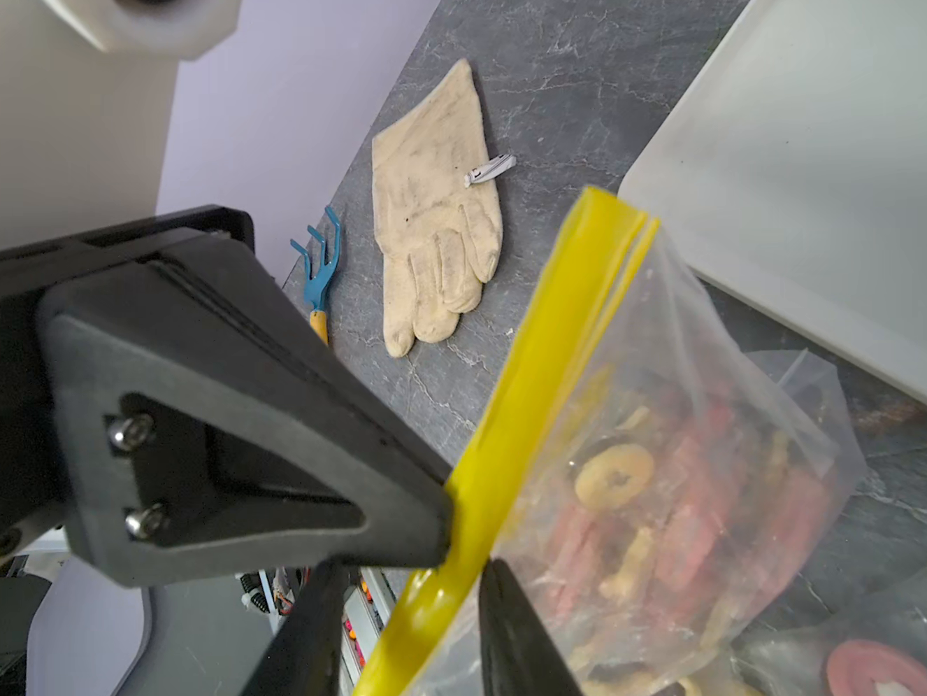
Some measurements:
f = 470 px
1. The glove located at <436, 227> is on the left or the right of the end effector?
Right
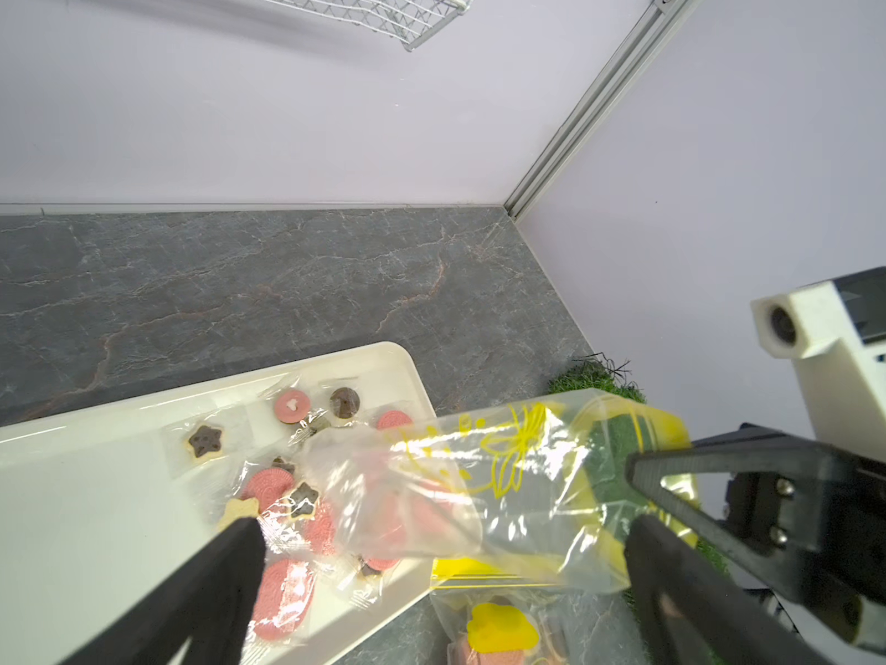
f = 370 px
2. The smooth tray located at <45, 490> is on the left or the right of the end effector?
Left
